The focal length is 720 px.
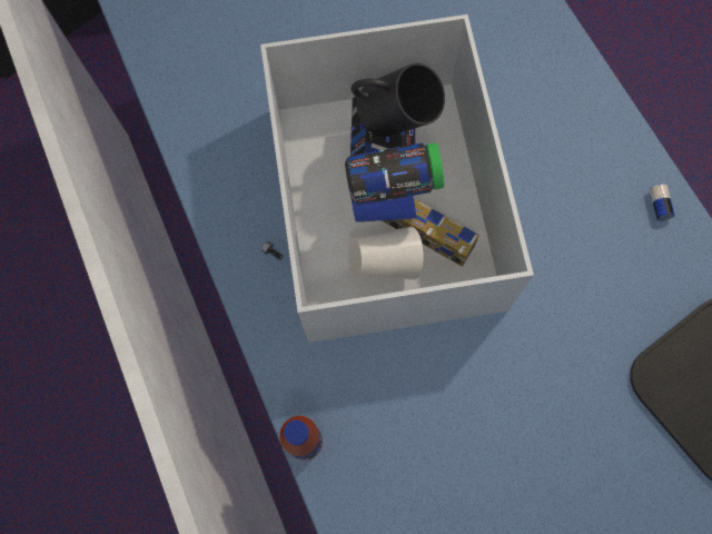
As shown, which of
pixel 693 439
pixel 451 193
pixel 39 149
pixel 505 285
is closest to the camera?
pixel 505 285

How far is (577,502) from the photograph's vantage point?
97.4 centimetres

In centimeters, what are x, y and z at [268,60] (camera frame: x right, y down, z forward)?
(-12.8, -30.2, 104.7)

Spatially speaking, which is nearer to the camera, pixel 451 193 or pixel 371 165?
pixel 371 165

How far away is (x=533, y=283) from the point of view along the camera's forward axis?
1.075m

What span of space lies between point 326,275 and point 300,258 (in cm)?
4.8

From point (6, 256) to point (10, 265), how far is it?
28 millimetres

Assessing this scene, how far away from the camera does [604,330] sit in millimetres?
1050

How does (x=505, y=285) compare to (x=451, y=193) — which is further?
(x=451, y=193)

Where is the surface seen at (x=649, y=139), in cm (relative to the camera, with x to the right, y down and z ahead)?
(47.1, -20.5, 115.0)

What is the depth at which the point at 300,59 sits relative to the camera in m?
1.057

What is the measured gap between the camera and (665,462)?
3.244 feet

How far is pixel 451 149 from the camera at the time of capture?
3.762 feet

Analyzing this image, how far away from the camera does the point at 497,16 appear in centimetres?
123.1

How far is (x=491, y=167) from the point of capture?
1007 millimetres

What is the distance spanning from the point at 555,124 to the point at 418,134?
8.79 inches

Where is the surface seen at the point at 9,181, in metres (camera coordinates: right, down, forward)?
(-0.905, -0.222, 1.870)

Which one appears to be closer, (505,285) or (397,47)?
(505,285)

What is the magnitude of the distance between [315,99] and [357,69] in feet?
0.317

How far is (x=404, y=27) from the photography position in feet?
3.362

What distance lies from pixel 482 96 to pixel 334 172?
0.881ft

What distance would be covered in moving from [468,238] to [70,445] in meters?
1.116

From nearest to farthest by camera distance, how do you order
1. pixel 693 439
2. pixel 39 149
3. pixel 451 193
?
pixel 693 439 < pixel 451 193 < pixel 39 149
